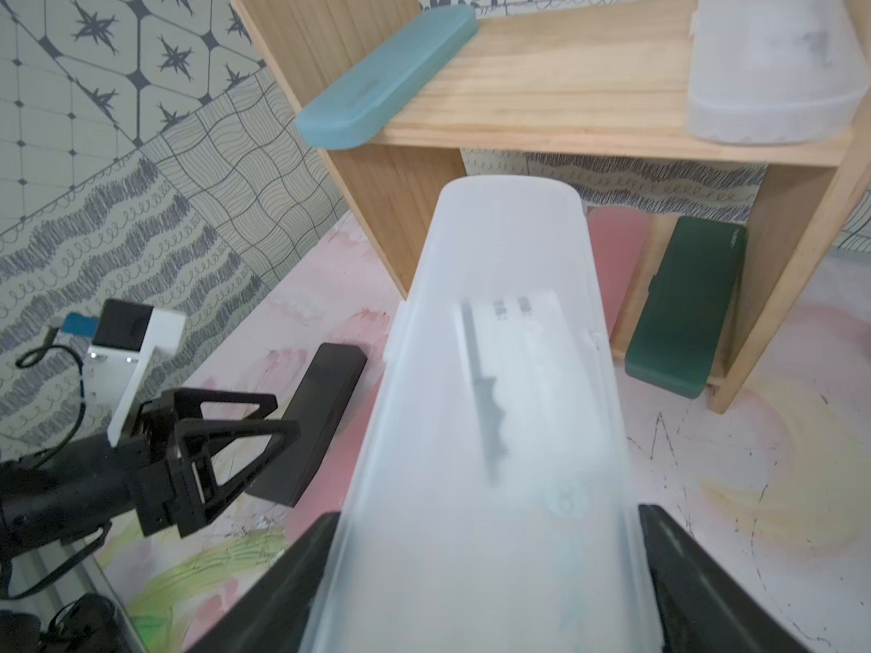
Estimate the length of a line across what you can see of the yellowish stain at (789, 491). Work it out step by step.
Actual size: about 14.2 cm
Opposite edges: (766, 538), (831, 408)
Size in pixels = sqrt((831 - 766)^2 + (538 - 408)^2) = 145 px
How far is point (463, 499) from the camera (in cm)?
9.8
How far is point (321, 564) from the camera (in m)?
0.084
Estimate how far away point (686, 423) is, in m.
0.384
